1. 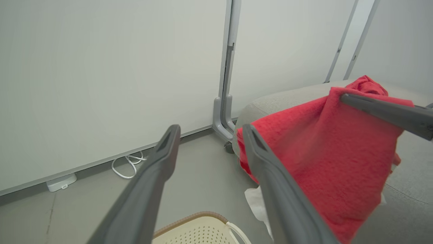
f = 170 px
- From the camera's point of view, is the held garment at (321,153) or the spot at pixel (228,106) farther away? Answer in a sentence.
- Of the spot at pixel (228,106) and the held garment at (321,153), the one with the larger depth is the spot at pixel (228,106).
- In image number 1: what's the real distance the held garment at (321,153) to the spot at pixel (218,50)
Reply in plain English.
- Straight-line distance, the held garment at (321,153) to the spot at pixel (218,50): 65.9cm.
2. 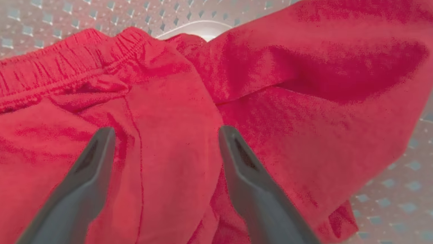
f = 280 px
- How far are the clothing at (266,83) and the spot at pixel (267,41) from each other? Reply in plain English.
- Straight-line distance, the clothing at (266,83) to the spot at pixel (267,41): 2.4cm.
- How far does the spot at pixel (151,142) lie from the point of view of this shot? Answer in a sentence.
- The z-distance from the camera to the spot at pixel (151,142) is 13.5cm.
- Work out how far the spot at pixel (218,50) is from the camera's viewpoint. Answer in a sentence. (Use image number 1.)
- From where the picture was taken, the spot at pixel (218,50) is about 74.8cm away.
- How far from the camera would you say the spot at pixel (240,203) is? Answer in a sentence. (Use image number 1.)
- As far as I can tell, the spot at pixel (240,203) is 62.0cm from the camera.
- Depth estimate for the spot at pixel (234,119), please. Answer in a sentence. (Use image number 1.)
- The photo places the spot at pixel (234,119) at a depth of 104.2cm.
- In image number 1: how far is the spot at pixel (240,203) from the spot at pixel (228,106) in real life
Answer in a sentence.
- The real-world distance between the spot at pixel (228,106) and the spot at pixel (240,203) is approximately 50.6cm.
